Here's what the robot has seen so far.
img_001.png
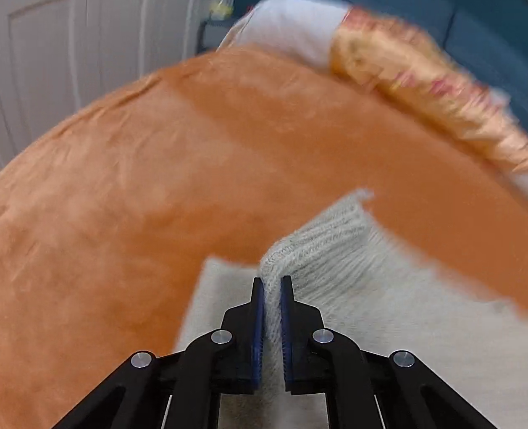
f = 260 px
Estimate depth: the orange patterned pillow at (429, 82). 53.1 centimeters
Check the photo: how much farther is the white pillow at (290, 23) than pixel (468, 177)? 16.8 centimeters
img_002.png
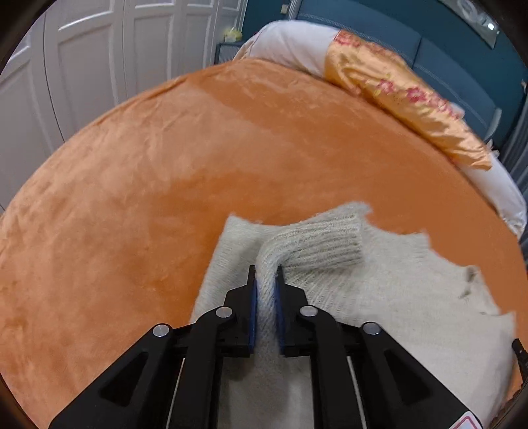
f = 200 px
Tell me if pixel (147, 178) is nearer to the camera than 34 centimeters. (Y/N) Y
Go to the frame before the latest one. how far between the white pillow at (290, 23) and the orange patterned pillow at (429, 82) 42.5 centimeters
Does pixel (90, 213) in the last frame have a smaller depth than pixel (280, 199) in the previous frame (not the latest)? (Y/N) Y
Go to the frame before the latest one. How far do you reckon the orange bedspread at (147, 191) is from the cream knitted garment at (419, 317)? 26.8 centimeters
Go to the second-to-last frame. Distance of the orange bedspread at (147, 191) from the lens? 22.5 centimeters
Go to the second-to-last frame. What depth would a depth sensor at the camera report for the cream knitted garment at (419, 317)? 17.7 centimeters
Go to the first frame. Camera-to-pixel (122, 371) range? 5.6 centimeters
